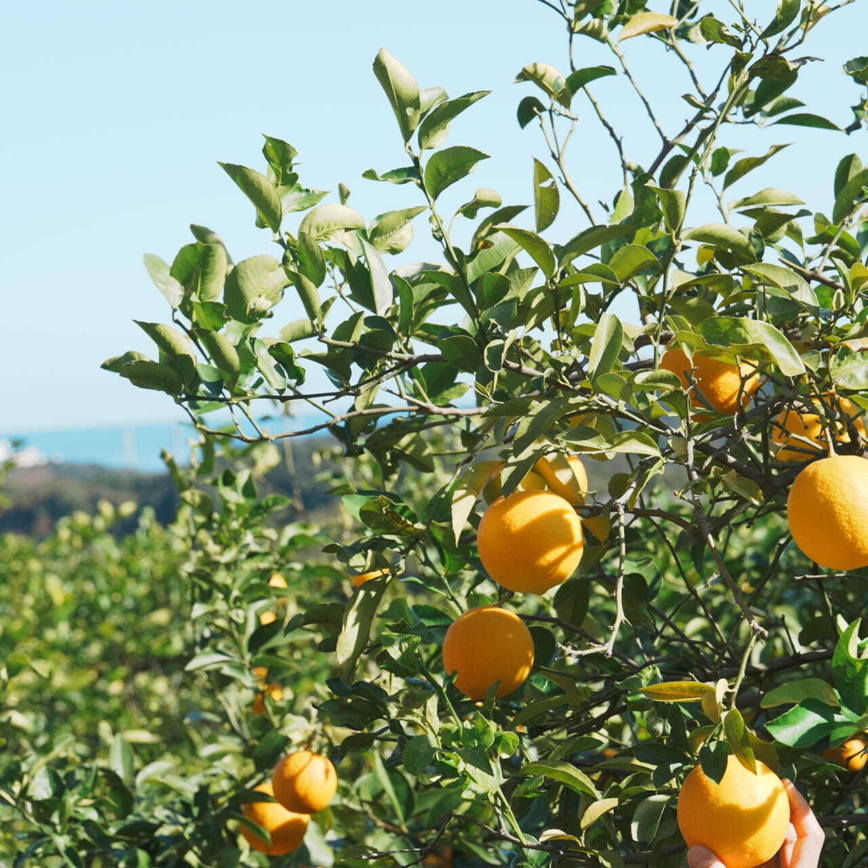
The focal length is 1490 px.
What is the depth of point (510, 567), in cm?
119.1
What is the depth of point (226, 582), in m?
1.848
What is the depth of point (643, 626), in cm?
144.5
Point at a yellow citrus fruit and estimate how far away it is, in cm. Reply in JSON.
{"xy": [530, 541], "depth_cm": 117.4}
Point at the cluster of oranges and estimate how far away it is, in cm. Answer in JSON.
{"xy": [291, 801], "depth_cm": 153.9}
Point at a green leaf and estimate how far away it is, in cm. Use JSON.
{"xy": [359, 624], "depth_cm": 127.3}
